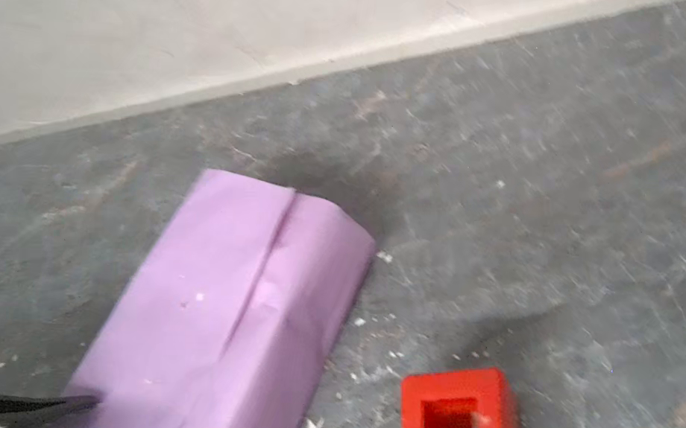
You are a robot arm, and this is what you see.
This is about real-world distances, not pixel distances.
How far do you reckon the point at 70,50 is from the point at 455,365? 54 centimetres
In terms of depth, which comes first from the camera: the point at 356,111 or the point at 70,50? The point at 356,111
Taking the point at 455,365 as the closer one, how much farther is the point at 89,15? 25 centimetres
